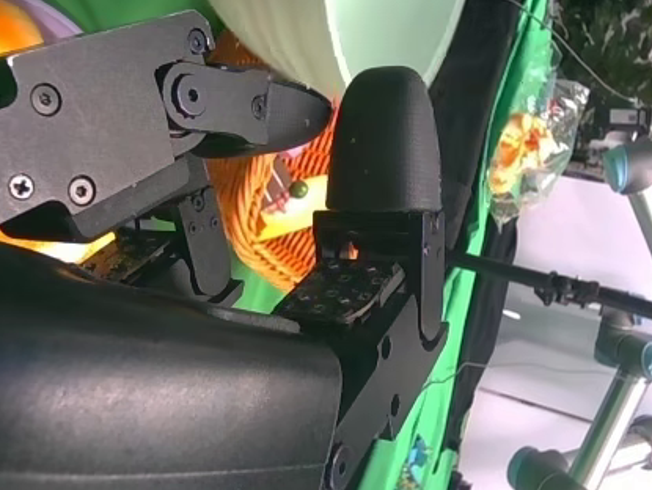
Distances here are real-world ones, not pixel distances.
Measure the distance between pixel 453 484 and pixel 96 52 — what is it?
1.611 m

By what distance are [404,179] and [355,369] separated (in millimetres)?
49

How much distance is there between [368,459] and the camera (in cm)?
87.4

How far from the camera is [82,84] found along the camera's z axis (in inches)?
3.96

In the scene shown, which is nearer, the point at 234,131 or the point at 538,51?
the point at 234,131

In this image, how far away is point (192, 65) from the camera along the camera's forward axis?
12.0cm

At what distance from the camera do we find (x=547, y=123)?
100.8cm

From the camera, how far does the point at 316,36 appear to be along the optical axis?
216mm

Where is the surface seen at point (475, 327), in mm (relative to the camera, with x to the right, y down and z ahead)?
(298, 163, 1213)

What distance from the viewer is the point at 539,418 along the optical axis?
1.818 m

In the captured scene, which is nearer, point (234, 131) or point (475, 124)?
point (234, 131)

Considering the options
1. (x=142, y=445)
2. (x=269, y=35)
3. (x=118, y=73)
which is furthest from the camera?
(x=269, y=35)

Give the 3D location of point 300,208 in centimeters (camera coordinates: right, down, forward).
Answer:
(-1.9, -2.9, 46.5)

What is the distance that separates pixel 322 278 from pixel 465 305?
954mm

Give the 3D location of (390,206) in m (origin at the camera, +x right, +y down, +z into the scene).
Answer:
(0.016, -0.009, 0.147)

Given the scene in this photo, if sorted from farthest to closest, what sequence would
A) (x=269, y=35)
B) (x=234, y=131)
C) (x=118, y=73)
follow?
(x=269, y=35), (x=234, y=131), (x=118, y=73)

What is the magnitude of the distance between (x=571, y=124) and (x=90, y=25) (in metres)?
0.904

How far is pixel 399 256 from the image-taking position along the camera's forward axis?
0.146 metres

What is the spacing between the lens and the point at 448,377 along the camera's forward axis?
106.6cm

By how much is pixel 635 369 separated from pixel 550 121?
663 mm

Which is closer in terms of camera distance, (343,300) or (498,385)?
(343,300)

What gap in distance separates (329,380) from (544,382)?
1880mm

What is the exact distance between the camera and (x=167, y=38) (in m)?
0.114
